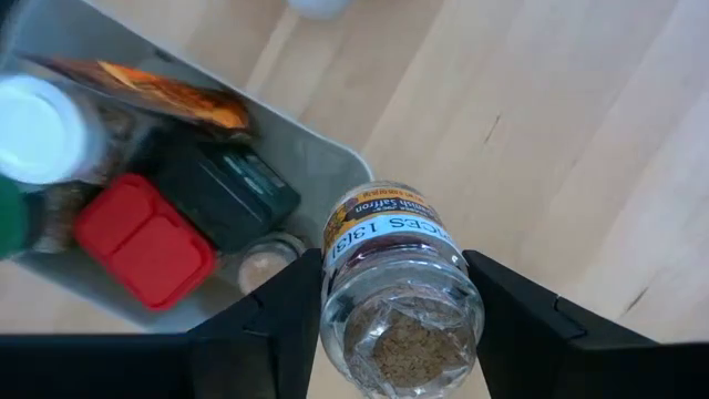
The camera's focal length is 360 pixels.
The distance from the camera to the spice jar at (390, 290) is 0.08m.
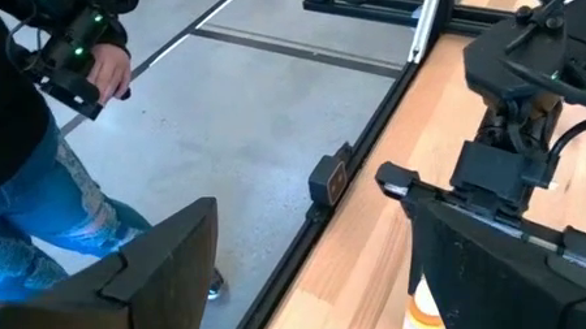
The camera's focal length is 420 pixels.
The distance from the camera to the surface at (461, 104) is 0.64m.
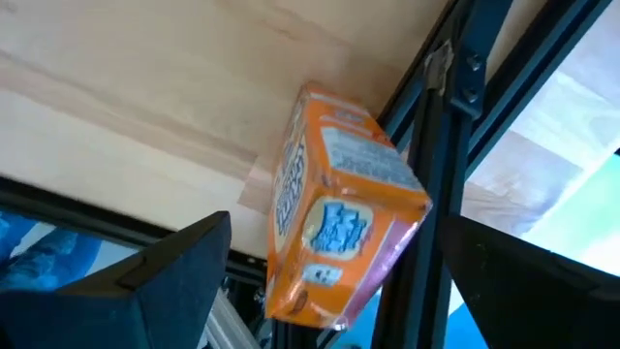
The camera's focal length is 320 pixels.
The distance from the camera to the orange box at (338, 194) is 0.10m.
